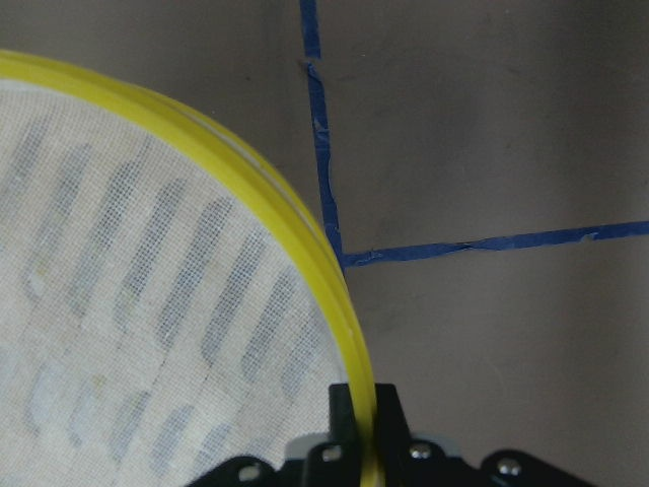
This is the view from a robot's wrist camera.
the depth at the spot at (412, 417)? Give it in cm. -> About 35.0 cm
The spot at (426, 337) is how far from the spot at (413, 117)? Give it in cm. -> About 15.4 cm
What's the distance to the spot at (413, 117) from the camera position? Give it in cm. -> About 31.0 cm
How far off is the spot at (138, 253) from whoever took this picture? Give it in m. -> About 0.155 m
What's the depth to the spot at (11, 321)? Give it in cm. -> About 15.7 cm
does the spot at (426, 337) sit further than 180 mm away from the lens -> Yes
